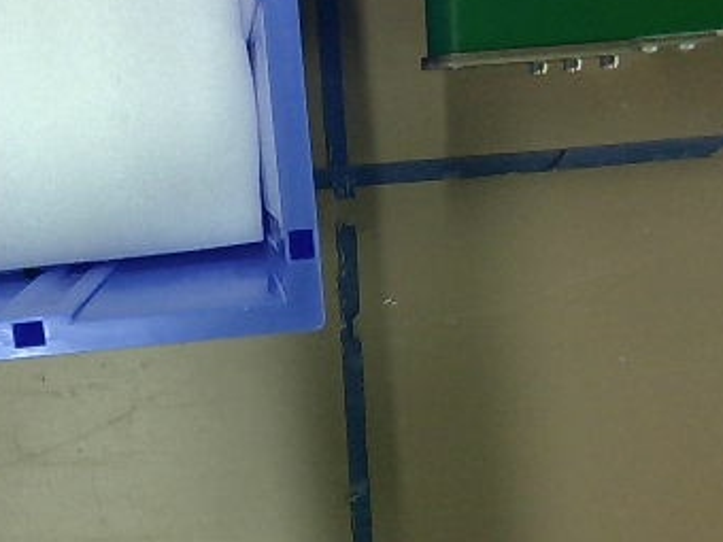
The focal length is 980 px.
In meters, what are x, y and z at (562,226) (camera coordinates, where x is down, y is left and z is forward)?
(-0.021, -0.094, 0.481)

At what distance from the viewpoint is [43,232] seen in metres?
0.420

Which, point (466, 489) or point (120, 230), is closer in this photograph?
point (120, 230)

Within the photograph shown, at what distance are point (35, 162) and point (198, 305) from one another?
129 mm

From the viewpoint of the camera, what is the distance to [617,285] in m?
0.488

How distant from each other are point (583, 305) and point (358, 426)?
4.84 inches

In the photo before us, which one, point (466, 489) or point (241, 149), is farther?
point (466, 489)

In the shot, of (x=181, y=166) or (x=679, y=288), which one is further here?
(x=679, y=288)

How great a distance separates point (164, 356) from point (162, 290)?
101 mm

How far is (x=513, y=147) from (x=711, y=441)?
17.8cm

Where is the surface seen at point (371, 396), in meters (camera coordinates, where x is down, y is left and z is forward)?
(0.061, -0.005, 0.481)

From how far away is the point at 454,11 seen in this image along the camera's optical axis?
1.301 feet

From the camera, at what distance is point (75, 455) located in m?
0.467

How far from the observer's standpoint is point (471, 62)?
15.88 inches

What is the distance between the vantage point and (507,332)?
48.5cm

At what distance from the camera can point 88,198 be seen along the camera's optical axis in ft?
1.384

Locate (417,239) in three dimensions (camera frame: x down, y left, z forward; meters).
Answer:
(-0.015, -0.026, 0.474)

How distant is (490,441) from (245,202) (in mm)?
172

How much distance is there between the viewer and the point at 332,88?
46.0cm

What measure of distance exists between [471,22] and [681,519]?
27.5 cm

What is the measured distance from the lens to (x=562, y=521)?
50.1cm
